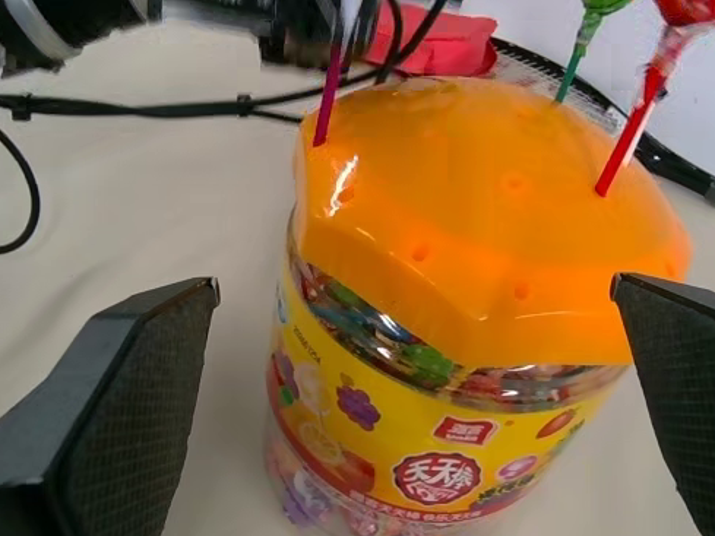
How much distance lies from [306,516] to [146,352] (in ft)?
0.69

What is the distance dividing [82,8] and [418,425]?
24.4 centimetres

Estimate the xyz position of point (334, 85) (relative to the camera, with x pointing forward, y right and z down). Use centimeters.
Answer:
(19.7, -0.8, -6.3)

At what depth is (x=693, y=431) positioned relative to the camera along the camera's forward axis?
0.07 metres

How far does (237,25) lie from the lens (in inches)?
8.97

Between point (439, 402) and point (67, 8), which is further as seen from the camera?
point (67, 8)

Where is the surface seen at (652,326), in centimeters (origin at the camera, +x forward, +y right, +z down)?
(8.9, 4.7, 0.9)

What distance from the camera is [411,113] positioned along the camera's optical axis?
0.19m

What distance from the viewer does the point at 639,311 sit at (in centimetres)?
9.4

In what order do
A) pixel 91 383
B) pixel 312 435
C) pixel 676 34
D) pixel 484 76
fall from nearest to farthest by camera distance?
1. pixel 91 383
2. pixel 676 34
3. pixel 312 435
4. pixel 484 76

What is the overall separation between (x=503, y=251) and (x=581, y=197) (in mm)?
36

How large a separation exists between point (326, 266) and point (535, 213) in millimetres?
62

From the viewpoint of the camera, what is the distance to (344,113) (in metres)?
0.20

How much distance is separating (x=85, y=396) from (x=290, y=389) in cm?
16.1

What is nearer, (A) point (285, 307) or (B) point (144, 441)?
(B) point (144, 441)

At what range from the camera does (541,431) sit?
0.18 metres

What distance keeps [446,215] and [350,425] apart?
84 millimetres

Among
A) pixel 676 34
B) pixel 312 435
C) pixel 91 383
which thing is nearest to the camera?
pixel 91 383

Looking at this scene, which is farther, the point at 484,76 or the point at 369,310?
the point at 484,76

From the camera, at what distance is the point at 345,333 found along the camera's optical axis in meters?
0.18

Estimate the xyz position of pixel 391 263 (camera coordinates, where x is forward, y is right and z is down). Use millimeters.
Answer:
(156, 9, -1)

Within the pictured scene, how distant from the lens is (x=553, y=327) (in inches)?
5.84

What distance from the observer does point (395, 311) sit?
16.0 centimetres
